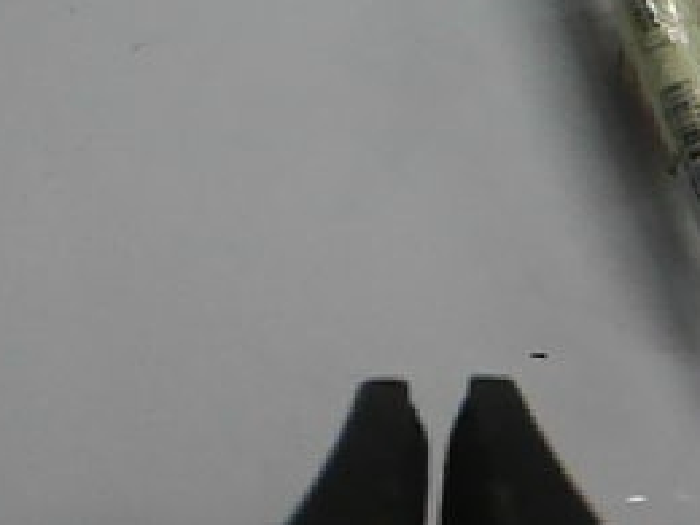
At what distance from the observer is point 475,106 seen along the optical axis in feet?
0.948

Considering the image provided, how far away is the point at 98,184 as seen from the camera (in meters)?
0.291

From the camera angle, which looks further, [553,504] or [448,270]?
[448,270]

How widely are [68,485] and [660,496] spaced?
11.8 cm

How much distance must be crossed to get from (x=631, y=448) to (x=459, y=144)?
2.87 inches

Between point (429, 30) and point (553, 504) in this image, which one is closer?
point (553, 504)

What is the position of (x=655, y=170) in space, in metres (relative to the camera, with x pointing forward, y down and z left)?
(0.283, -0.019, -0.066)

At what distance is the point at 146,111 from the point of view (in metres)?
0.294

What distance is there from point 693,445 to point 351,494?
0.622 feet

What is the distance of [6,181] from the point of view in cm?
29.2

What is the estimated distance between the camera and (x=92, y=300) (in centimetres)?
28.5

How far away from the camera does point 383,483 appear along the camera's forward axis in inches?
3.75

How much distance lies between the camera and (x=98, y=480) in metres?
0.277

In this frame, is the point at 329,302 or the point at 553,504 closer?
the point at 553,504

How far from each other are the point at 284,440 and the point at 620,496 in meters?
0.068

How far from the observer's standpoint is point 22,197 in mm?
291

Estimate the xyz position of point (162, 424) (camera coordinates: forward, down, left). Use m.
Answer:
(0.278, 0.032, 0.038)

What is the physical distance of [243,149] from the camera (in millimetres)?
290

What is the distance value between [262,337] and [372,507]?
19.0 cm

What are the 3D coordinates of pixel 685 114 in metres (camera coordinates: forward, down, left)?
(0.260, -0.029, -0.067)
